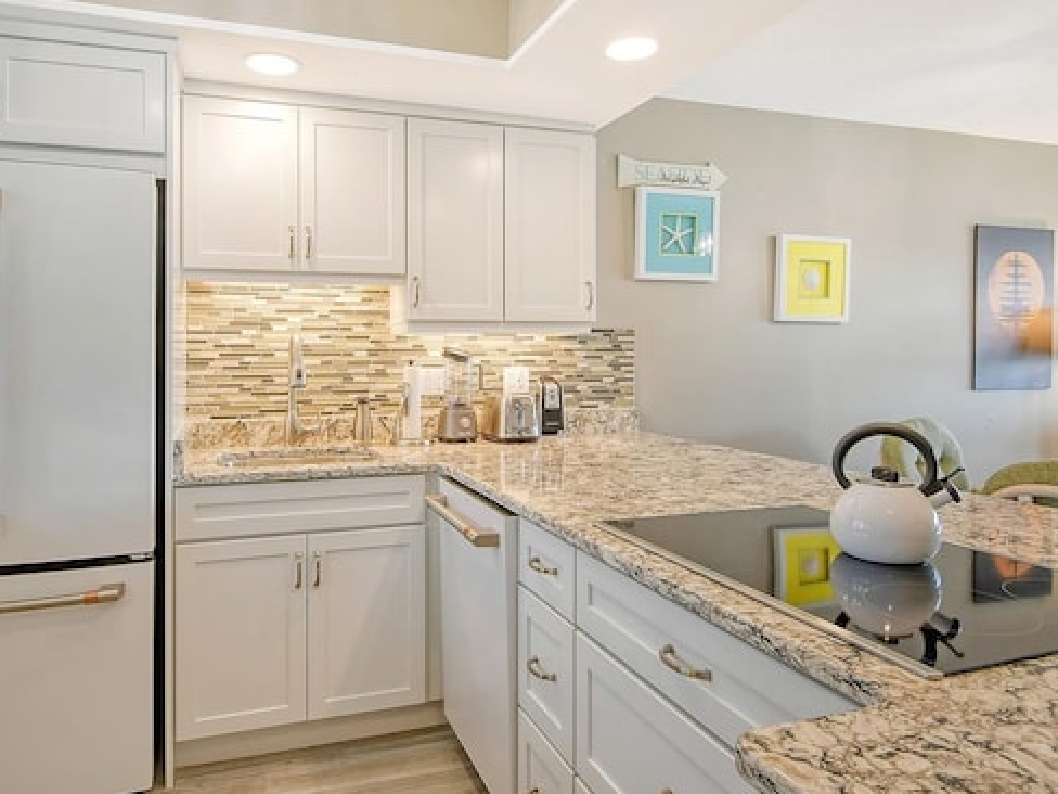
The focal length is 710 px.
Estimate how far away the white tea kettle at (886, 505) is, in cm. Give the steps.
Opposite edges: (894, 422), (894, 565)
True span ≈ 22.8 cm
Span in the image = 565 − 422 = 143 px
Distance = focal length × true span ÷ span in the image = 710 × 22.8 ÷ 143 = 113.2 cm
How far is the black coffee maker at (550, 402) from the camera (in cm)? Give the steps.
Opposite edges: (551, 377), (552, 434)
True span ≈ 24.1 cm
Span in the image = √((552 − 551)² + (434 − 377)²) = 57 px
Distance = focal length × true span ÷ span in the image = 710 × 24.1 ÷ 57 = 300.2 cm
